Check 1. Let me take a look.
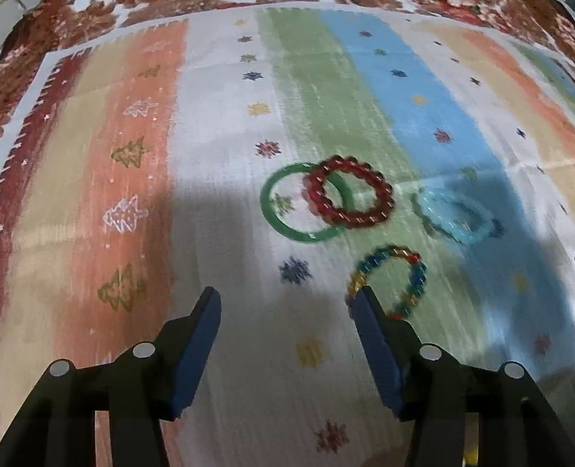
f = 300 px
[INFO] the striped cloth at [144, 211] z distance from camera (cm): 23.3
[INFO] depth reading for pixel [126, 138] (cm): 27.2
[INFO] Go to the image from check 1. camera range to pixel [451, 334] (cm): 18.9
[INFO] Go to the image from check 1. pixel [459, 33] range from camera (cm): 45.3
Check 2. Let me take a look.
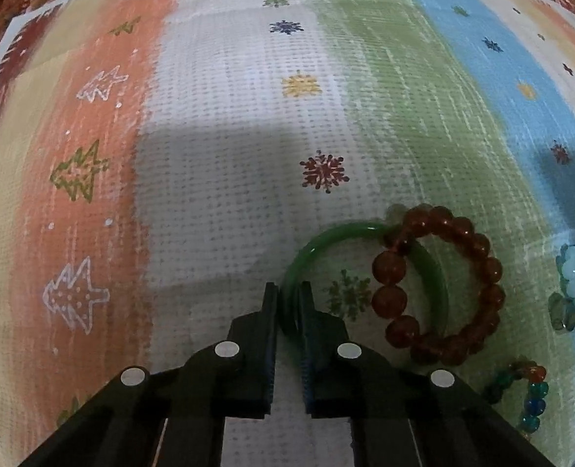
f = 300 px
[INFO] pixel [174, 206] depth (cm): 13.4
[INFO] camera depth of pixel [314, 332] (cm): 8.9
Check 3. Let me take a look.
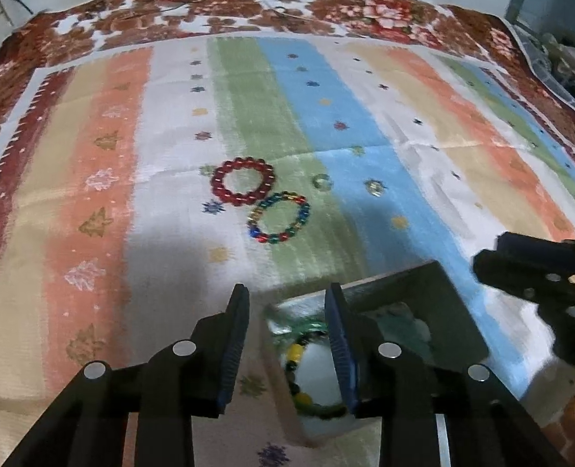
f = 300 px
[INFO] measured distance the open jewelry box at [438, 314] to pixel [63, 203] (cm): 40.3
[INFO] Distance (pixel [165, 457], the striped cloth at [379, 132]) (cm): 44.3
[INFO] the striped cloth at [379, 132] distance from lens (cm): 41.0
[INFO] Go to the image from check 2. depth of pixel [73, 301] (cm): 11.8
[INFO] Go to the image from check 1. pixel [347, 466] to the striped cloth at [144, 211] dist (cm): 24.5
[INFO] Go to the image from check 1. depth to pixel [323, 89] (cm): 31.6
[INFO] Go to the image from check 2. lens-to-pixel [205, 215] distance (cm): 13.3
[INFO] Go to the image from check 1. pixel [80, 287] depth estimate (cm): 19.7
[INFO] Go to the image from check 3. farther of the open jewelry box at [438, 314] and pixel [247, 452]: open jewelry box at [438, 314]
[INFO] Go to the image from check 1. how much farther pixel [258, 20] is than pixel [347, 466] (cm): 26.0
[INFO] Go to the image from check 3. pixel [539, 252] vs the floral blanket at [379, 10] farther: floral blanket at [379, 10]
